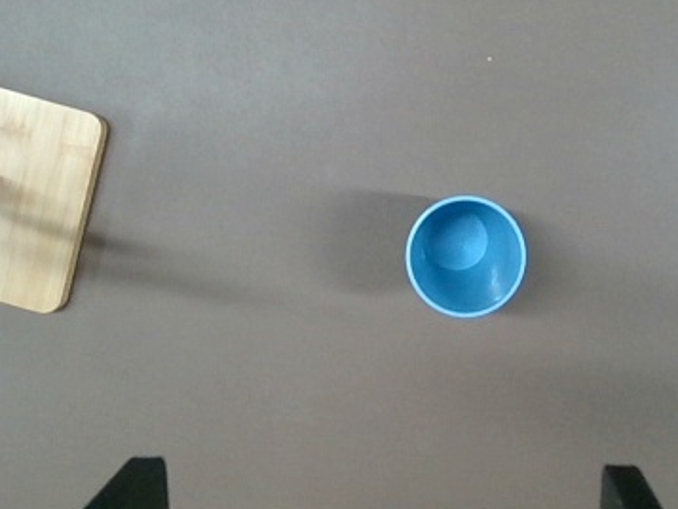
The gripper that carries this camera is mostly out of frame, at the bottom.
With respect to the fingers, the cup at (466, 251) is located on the right.
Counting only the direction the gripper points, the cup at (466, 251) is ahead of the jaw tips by 42 cm.
